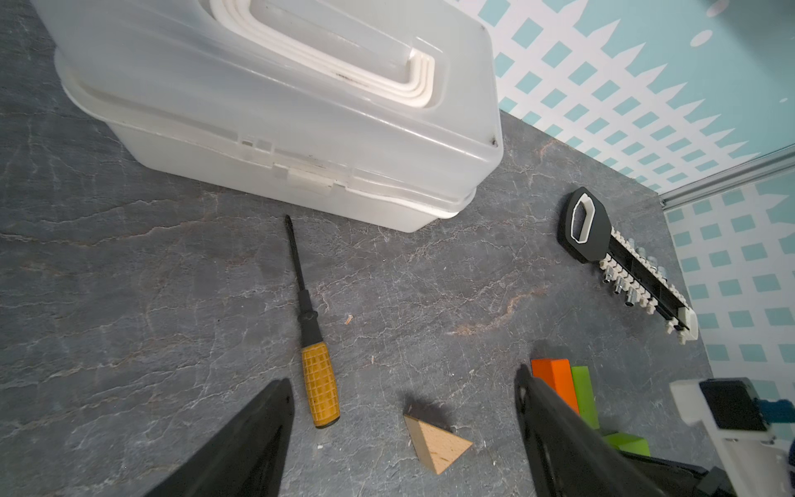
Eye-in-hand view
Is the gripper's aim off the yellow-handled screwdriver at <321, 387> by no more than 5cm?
nope

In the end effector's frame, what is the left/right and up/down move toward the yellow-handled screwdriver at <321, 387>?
To center the yellow-handled screwdriver at <321, 387> on the tool axis, the gripper moves 5.9cm left and 9.5cm down.

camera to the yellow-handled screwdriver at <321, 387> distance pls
The camera depth at the yellow-handled screwdriver at <321, 387> is 20.6cm.

